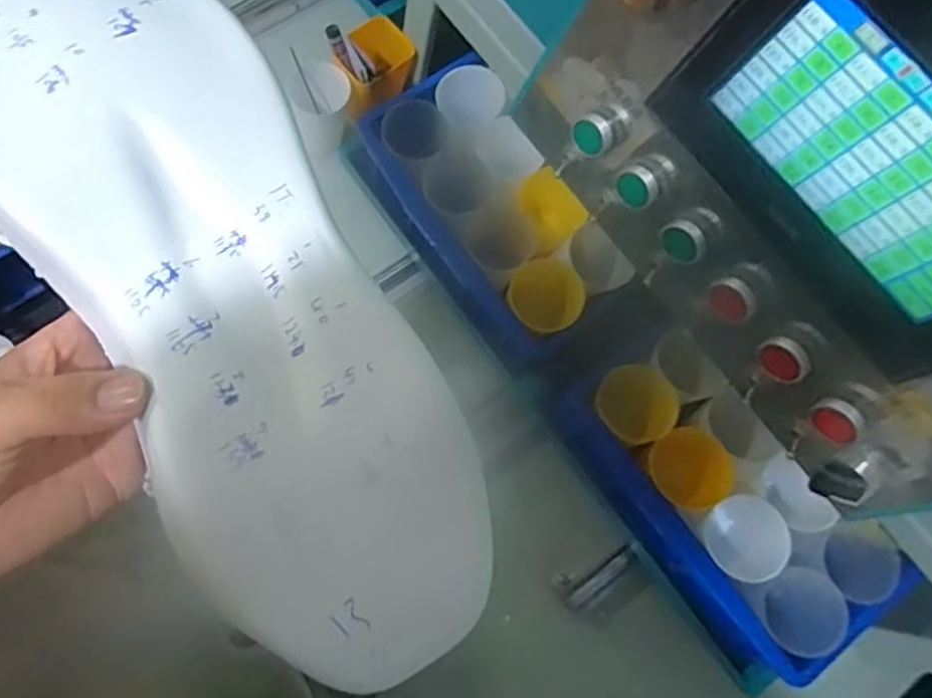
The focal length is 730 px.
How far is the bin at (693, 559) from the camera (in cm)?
63.4
